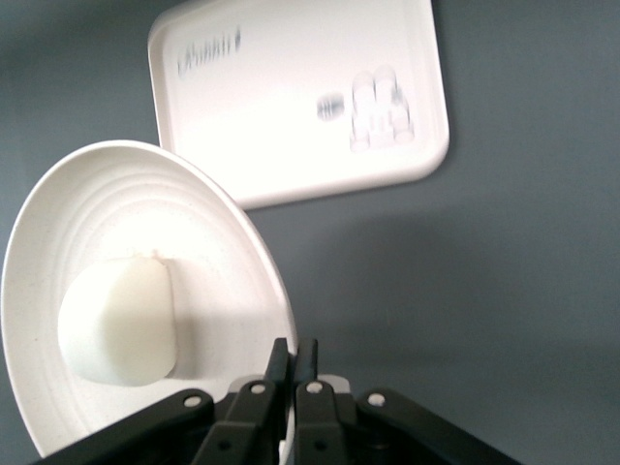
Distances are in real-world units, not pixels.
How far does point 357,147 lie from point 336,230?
0.079 meters

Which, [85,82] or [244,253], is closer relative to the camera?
[244,253]

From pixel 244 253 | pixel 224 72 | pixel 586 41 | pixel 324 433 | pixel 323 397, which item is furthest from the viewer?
pixel 224 72

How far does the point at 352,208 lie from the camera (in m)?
0.350

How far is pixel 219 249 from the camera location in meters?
0.185

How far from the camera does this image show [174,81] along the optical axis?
1.351 feet

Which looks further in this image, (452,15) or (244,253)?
(452,15)

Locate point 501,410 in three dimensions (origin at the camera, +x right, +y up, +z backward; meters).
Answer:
(0.159, -0.149, -0.313)

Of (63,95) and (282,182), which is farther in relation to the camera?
(63,95)

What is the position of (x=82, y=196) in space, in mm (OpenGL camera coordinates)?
(-122, 20, -197)

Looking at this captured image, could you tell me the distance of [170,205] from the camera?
0.623 ft

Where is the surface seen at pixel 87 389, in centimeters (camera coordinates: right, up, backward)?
(-13.4, -9.3, -22.1)

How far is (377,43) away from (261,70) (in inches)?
4.56

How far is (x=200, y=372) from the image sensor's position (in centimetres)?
19.7

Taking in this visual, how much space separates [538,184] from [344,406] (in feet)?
0.864

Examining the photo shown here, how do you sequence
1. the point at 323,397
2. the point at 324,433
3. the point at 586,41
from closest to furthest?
1. the point at 324,433
2. the point at 323,397
3. the point at 586,41

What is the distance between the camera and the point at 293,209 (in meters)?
0.372

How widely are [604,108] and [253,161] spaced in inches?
11.71

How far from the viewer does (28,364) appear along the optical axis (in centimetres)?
21.3

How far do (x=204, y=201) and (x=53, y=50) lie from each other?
0.467m

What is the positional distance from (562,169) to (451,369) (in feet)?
0.616

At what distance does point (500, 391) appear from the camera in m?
0.313

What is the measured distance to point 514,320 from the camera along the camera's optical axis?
1.005ft
